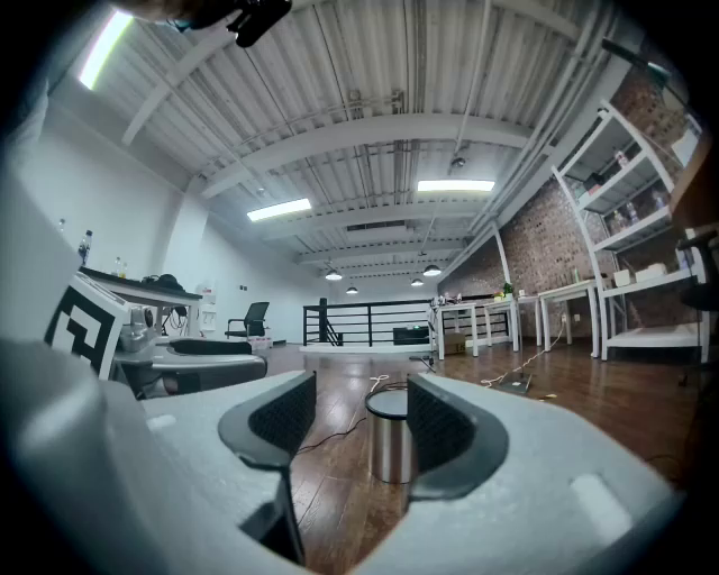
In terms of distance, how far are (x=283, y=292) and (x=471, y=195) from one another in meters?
5.193

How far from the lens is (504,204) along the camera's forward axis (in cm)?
257.2

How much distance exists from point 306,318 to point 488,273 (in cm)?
446.3

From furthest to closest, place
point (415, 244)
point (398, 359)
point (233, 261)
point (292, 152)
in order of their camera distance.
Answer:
1. point (415, 244)
2. point (233, 261)
3. point (398, 359)
4. point (292, 152)

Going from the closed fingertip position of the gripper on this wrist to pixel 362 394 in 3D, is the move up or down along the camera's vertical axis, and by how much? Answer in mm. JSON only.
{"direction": "down", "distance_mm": 772}

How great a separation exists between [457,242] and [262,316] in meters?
5.484

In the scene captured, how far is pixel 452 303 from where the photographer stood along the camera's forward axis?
2.262 meters

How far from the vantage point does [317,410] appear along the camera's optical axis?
93.6cm

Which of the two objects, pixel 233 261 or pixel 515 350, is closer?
pixel 515 350

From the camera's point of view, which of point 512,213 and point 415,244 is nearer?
point 512,213

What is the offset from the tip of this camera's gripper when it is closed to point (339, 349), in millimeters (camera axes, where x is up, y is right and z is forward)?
(-1116, -414, 3030)

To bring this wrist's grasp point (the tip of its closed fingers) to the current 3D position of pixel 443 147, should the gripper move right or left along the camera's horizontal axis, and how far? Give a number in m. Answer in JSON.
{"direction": "right", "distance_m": 1.207}

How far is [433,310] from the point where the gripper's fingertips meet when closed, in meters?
2.473

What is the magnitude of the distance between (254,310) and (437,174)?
154.98 inches

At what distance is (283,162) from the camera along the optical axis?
1773 millimetres

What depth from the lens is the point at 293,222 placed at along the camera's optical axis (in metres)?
3.562

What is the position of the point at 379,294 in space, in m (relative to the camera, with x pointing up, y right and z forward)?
(-0.219, 0.692, 6.638)

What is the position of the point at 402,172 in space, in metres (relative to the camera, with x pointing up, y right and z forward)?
(1.959, 0.687, 2.456)

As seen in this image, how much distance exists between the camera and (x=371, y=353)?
300.8cm

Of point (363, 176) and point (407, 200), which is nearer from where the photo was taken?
point (363, 176)

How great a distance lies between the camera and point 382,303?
3244mm

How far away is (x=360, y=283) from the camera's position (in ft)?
22.354

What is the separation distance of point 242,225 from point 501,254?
5492 millimetres

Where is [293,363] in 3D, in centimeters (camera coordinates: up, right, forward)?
(-105.9, -97.0, 220.9)

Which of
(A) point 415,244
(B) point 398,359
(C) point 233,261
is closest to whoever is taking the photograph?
(B) point 398,359

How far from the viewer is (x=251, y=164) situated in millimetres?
1723

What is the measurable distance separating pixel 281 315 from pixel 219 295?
77.28 inches
